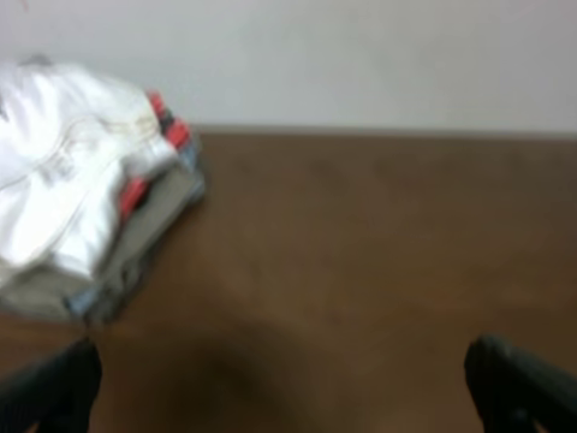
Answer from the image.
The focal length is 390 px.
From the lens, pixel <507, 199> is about 553 mm away.
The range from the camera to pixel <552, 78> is 632 mm.
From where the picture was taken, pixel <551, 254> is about 481 mm away.
